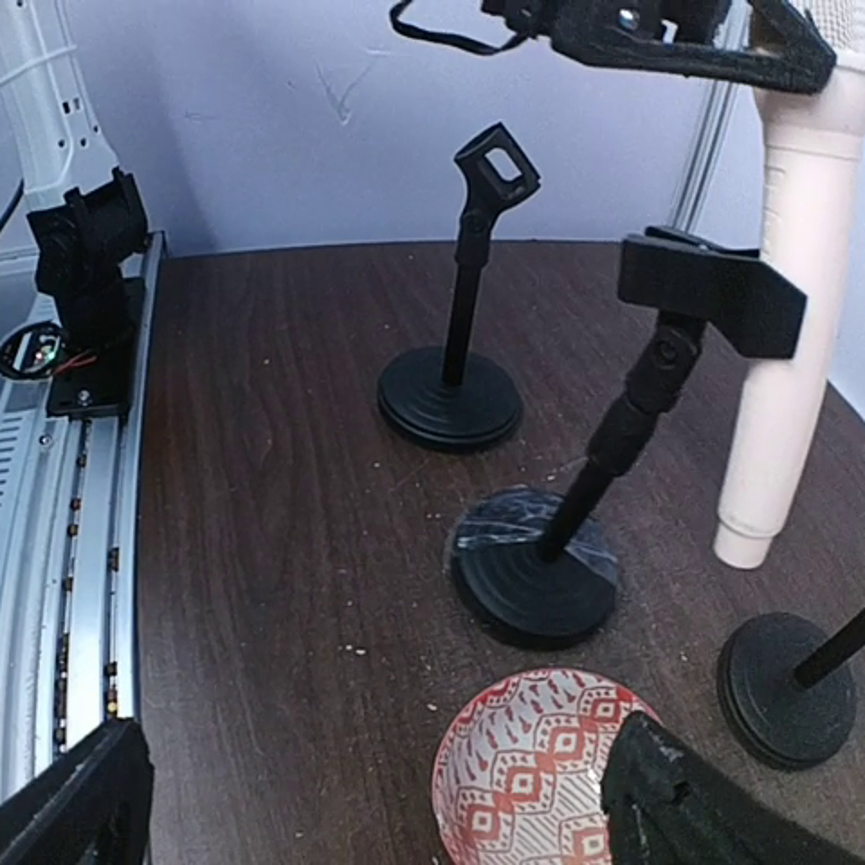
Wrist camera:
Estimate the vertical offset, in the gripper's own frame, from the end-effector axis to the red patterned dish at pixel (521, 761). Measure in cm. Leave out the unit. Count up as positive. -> -17.4
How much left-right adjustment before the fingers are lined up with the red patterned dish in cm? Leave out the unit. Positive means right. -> 7.5
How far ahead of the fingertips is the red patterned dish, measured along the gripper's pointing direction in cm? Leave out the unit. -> 11.7
